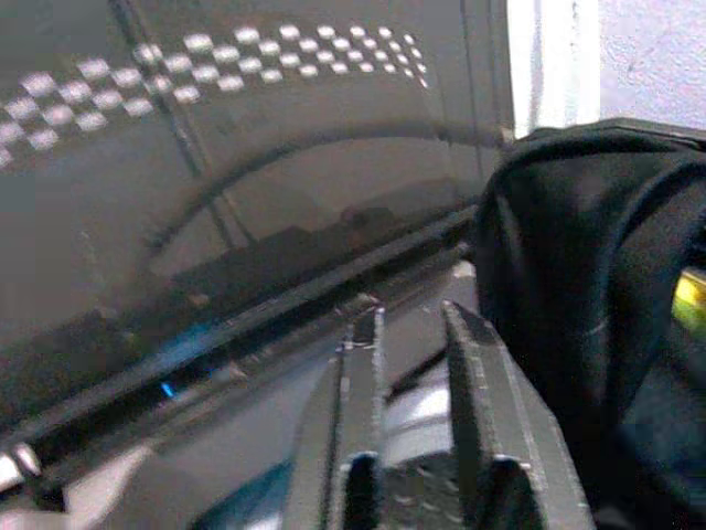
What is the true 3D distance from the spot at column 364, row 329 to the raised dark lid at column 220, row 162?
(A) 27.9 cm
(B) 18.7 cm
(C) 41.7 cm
B
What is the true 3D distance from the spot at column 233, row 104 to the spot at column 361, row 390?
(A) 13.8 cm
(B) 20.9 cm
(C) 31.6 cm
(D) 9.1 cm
B
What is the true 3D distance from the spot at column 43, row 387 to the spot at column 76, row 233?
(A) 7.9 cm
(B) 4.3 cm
A
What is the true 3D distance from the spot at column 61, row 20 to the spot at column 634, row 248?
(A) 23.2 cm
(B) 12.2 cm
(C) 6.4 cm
A
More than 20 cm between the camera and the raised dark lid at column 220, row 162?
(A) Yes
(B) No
A
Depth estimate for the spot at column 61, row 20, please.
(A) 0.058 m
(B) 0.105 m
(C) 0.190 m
C
